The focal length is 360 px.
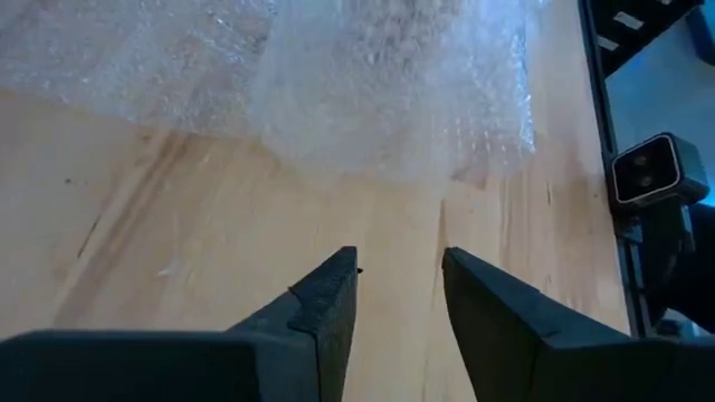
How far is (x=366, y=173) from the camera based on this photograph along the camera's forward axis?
9.29 inches

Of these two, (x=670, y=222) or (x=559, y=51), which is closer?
(x=670, y=222)

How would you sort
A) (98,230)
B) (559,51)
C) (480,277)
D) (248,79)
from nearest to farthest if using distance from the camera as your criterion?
(480,277) < (98,230) < (248,79) < (559,51)

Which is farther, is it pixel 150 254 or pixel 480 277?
pixel 150 254

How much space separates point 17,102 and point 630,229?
406 mm

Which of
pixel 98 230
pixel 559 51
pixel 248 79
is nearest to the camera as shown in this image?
pixel 98 230

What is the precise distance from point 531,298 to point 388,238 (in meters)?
0.149

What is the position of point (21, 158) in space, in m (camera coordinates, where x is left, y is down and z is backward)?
(0.172, -0.024, -0.181)

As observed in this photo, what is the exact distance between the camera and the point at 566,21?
404 mm

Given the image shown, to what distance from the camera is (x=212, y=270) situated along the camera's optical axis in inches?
7.22

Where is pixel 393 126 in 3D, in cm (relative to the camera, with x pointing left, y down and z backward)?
(-2.4, -5.7, -26.0)

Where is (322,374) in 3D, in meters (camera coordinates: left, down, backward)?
(0.007, 0.031, -0.066)

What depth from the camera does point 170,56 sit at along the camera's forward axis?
0.764 ft

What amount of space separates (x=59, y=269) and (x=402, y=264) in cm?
17.1

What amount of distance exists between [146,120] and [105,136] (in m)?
0.023

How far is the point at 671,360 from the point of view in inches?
1.40

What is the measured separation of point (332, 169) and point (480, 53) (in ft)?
0.658

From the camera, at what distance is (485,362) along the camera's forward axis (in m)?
0.080

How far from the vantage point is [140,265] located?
175mm

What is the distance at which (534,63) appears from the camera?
34.8cm

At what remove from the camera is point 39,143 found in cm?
18.7

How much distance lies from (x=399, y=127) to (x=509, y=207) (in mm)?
97
